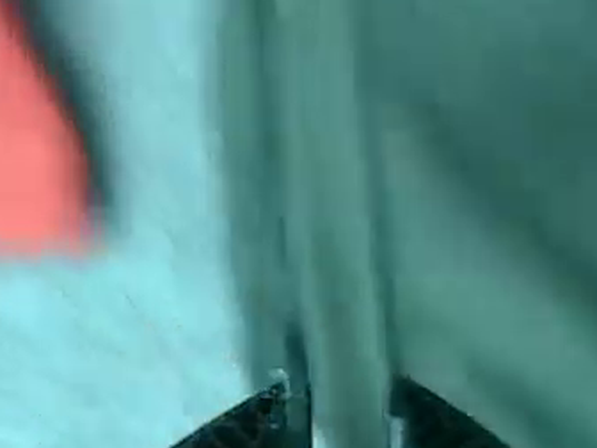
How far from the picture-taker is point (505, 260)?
0.174 meters

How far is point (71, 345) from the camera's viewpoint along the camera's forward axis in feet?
0.636

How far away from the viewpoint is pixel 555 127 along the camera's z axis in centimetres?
17.3

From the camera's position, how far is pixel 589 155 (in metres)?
0.174

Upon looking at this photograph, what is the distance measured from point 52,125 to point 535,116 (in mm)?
103

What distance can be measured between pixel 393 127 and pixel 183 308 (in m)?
0.064

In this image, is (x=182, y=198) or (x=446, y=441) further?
(x=182, y=198)

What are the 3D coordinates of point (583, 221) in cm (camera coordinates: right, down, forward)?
(6.1, -0.1, 17.2)

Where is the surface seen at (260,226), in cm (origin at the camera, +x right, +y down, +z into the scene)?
(-0.9, 0.1, 18.2)

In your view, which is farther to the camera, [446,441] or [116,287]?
[116,287]

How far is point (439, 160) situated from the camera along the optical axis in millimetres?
177

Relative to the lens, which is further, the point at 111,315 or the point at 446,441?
the point at 111,315

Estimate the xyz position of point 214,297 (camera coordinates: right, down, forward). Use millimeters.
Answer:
(-20, 17, 187)

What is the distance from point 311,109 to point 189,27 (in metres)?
0.030

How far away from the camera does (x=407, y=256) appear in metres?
0.178

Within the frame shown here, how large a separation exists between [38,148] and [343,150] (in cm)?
6.5

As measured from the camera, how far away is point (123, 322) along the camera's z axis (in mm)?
191

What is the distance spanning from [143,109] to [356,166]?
4.8 centimetres

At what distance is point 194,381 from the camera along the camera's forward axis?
194 mm

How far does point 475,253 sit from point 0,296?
0.109 metres

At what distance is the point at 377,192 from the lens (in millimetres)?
179
